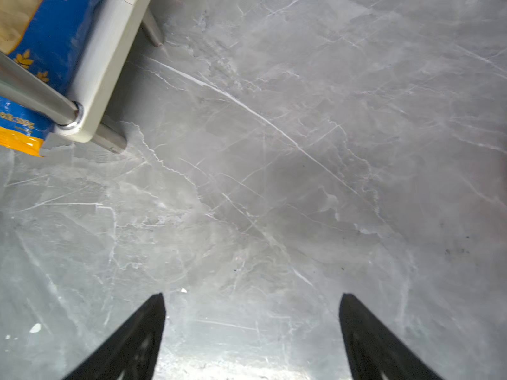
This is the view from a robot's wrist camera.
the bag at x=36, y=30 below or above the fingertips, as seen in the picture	above
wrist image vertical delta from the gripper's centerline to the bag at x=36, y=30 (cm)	up by 11.7
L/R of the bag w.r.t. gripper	left
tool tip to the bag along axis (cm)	17.7
